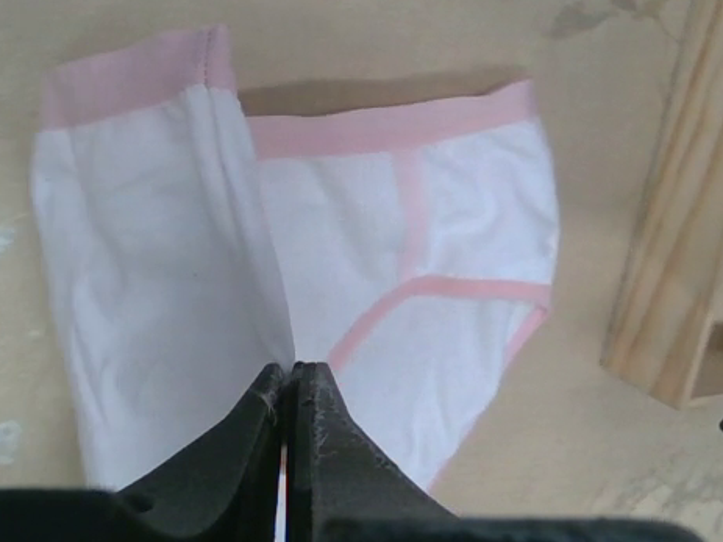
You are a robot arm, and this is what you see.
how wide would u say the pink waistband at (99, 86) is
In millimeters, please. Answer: I'd estimate 16 millimetres.
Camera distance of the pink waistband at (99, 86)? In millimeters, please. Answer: Roughly 183 millimetres.
